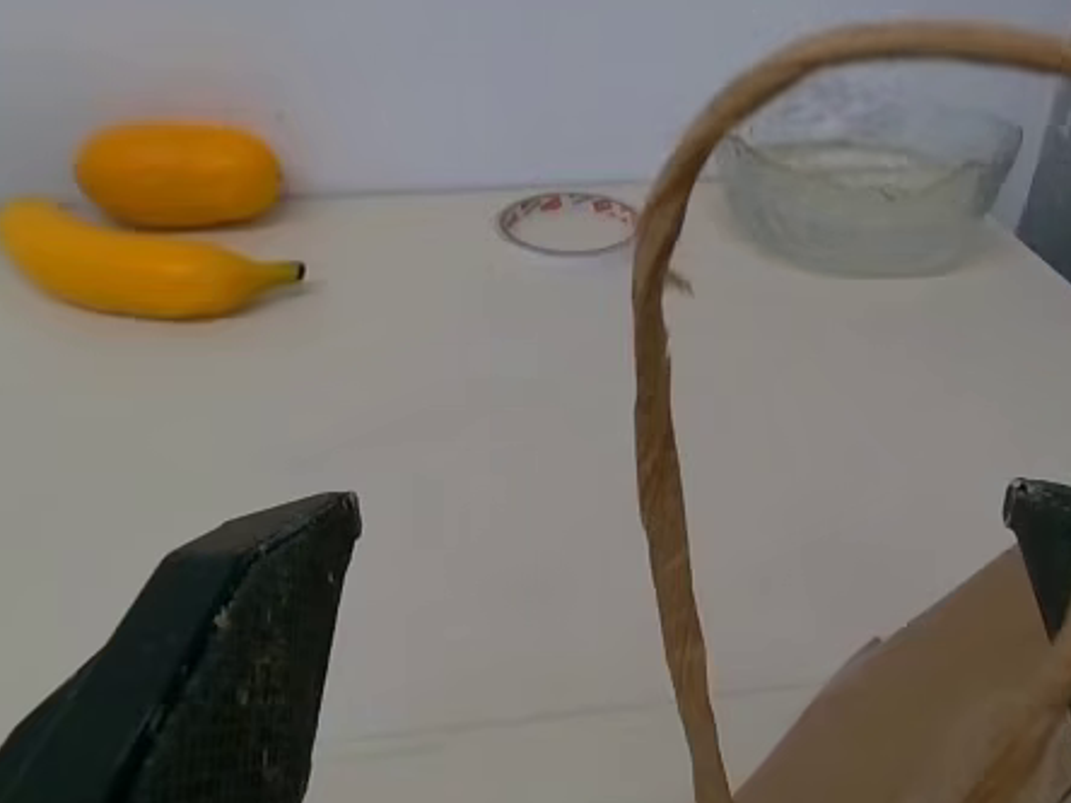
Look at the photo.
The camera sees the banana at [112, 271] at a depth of 46.5 centimeters.
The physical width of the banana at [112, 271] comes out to 4.2 centimeters.
